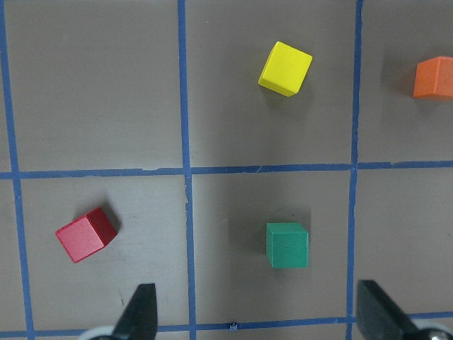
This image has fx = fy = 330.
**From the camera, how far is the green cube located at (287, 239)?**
~17.1 inches

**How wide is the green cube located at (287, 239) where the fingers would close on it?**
~2.2 inches

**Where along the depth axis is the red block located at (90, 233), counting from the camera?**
~16.6 inches

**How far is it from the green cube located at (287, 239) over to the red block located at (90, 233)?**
~10.1 inches

